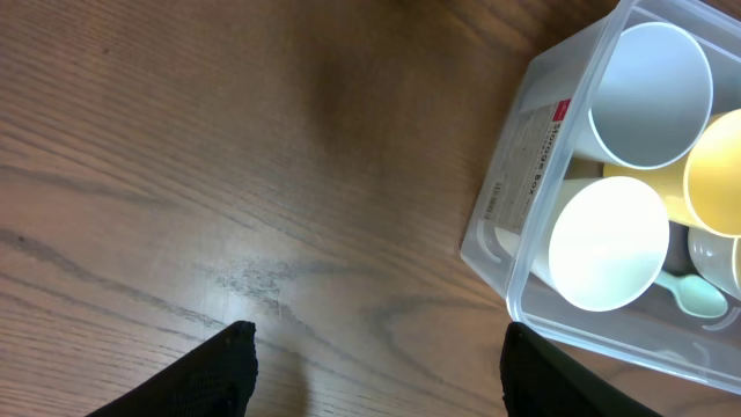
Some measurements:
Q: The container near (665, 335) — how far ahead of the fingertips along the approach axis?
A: 177 mm
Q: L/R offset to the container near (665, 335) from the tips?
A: 259 mm right
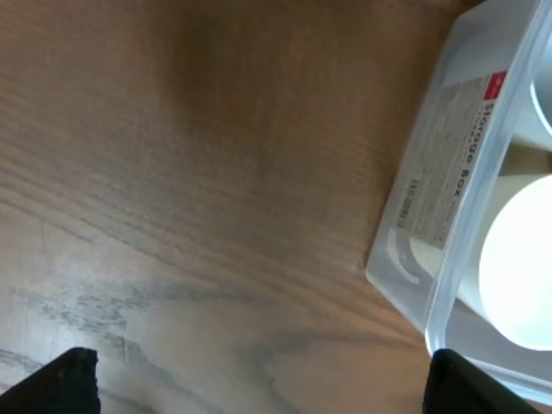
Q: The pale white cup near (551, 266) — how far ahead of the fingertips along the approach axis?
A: 111 mm
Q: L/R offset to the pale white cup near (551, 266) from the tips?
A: 129 mm right
